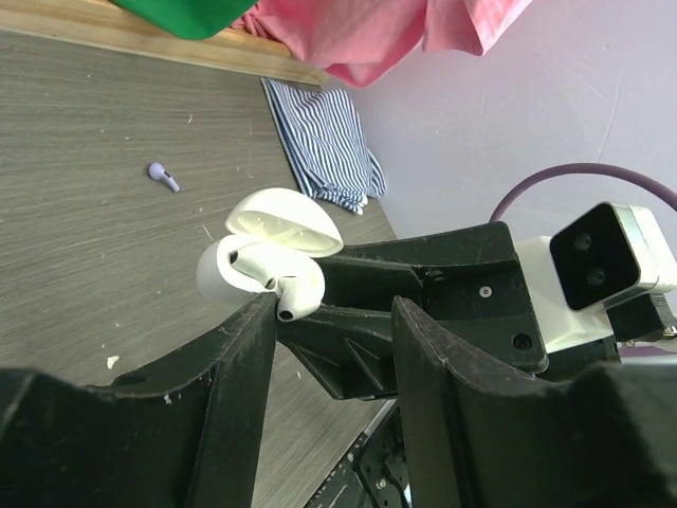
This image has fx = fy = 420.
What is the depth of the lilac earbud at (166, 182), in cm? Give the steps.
Real size ≈ 3.2 cm
Edge pixels: (150, 166), (176, 192)
Size in the image = sqrt((176 - 150)^2 + (192 - 166)^2) = 37 px
Depth = focal length * real size / size in the image = 420 * 3.2 / 37 = 36.3 cm
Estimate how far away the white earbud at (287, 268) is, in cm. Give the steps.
Real size ≈ 1.9 cm
Edge pixels: (265, 289), (304, 254)
Size in the image = sqrt((304 - 265)^2 + (289 - 254)^2) = 52 px
Depth = focal length * real size / size in the image = 420 * 1.9 / 52 = 15.3 cm
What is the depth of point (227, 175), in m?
0.460
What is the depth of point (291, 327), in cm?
15.8
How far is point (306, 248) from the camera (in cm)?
15.9
